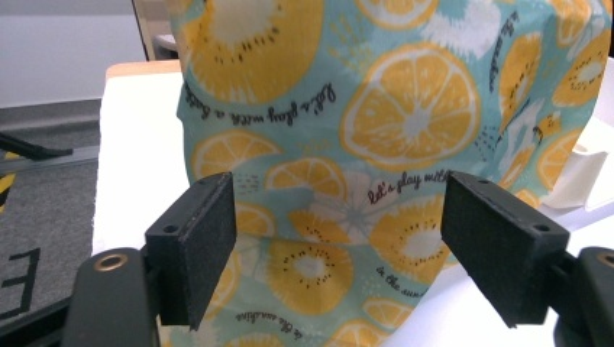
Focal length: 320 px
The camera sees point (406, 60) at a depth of 0.100 m.
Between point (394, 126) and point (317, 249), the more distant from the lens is point (317, 249).
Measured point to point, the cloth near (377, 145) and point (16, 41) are 1.540 m apart.
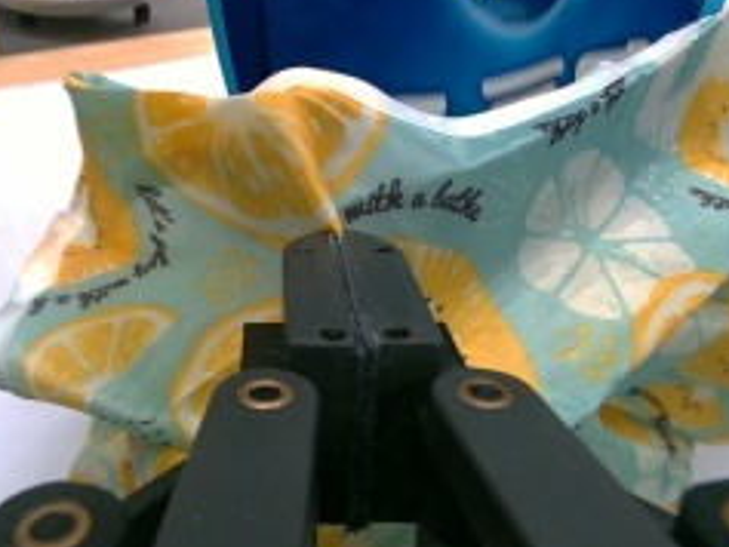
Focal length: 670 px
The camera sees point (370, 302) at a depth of 0.089 m.
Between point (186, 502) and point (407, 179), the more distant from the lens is point (407, 179).
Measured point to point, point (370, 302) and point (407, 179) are 0.044 m apart.
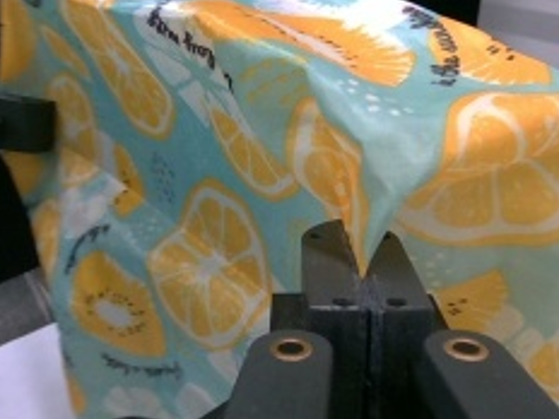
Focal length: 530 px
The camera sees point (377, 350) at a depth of 0.078 m.
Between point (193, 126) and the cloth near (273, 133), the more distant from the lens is point (193, 126).
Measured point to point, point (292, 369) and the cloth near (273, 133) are 0.070 m apart.
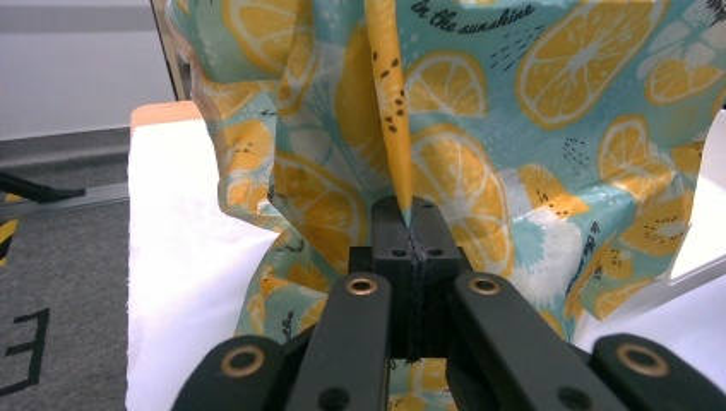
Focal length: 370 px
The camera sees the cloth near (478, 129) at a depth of 0.140 m.
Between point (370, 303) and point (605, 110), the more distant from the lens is point (605, 110).
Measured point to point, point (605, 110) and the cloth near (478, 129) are 0.064 m apart.
